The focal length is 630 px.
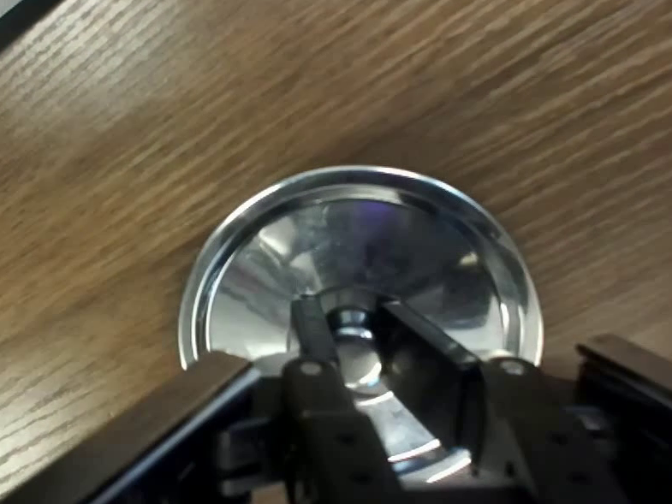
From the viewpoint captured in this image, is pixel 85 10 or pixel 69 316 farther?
pixel 69 316

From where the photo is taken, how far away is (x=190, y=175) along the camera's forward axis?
17.1 centimetres

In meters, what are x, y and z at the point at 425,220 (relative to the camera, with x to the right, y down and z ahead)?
(0.023, -0.008, 0.172)

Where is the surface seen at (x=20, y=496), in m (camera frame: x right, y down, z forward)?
(-0.045, 0.035, 0.083)

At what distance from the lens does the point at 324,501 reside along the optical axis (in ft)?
0.27

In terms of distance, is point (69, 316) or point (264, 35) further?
point (69, 316)

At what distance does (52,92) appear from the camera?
165 mm

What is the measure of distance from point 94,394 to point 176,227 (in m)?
0.06

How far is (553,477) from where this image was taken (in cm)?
9.0

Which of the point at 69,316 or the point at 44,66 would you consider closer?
the point at 44,66

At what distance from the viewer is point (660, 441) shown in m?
0.11

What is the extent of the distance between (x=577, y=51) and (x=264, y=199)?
0.09 m

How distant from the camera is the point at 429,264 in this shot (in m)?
0.17

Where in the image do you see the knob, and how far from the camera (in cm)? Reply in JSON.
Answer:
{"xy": [360, 364], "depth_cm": 17.1}

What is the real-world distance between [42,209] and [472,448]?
0.14m

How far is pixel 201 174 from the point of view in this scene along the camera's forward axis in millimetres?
171

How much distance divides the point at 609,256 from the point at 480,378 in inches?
2.79

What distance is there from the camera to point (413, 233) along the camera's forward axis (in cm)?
17.3
